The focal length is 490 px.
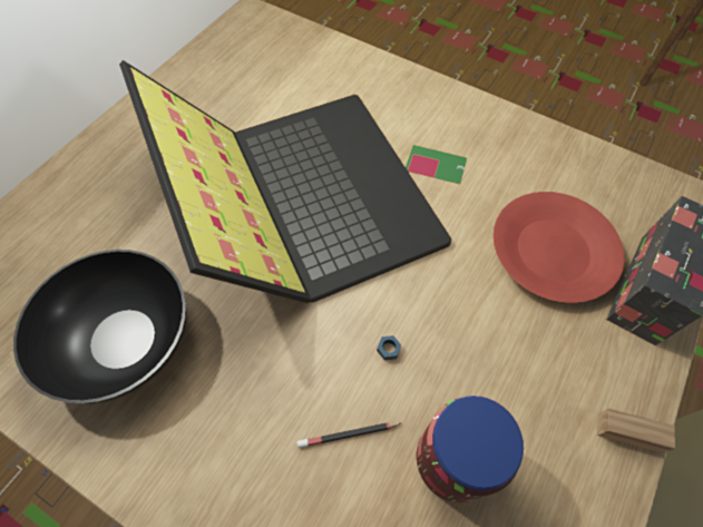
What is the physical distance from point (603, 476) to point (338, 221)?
43.8cm

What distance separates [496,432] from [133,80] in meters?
0.552

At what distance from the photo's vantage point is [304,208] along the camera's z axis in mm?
687

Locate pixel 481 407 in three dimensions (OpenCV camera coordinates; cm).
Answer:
(11.9, 13.2, 44.8)

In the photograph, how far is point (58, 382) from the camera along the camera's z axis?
21.78 inches

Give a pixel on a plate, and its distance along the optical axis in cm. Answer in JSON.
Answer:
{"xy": [558, 246], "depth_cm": 66.6}

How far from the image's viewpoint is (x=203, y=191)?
0.561 meters

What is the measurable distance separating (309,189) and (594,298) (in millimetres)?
405

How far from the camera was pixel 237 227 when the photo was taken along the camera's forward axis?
57.5 centimetres

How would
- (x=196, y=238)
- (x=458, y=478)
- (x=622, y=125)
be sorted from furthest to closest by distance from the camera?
(x=622, y=125) → (x=196, y=238) → (x=458, y=478)

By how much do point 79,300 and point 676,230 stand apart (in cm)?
71.9

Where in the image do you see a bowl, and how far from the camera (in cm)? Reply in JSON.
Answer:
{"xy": [100, 327], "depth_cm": 61.3}

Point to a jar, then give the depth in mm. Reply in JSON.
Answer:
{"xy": [469, 449], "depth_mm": 430}

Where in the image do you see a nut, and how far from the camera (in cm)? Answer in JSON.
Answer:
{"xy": [392, 342], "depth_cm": 59.8}

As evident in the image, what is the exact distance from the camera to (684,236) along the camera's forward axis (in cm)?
56.3

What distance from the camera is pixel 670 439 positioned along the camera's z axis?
51.9 centimetres

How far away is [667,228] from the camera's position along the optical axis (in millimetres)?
570

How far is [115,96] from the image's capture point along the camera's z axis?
2.621 feet

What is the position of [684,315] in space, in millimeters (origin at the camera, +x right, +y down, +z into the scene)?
(367, 58, 532)

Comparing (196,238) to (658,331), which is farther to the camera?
(658,331)

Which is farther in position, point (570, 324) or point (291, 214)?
point (291, 214)
